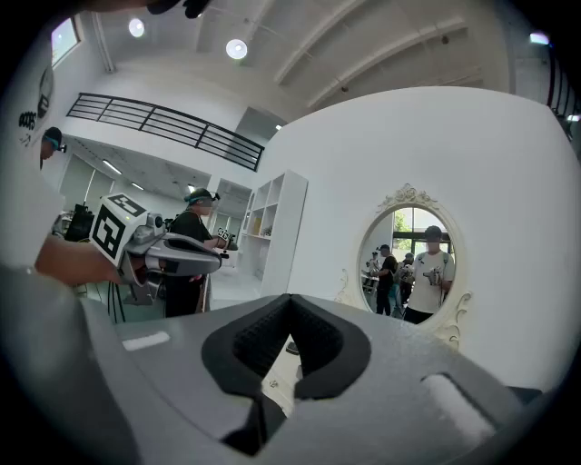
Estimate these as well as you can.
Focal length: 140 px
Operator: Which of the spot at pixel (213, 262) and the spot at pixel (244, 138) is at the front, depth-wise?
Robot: Looks like the spot at pixel (213, 262).
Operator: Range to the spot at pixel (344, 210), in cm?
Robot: 86 cm or so.
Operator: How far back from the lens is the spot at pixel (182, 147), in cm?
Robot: Somewhere near 245 cm.
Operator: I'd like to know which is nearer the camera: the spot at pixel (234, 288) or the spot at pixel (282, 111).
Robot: The spot at pixel (234, 288).
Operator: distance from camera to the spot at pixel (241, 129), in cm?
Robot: I'd estimate 337 cm.
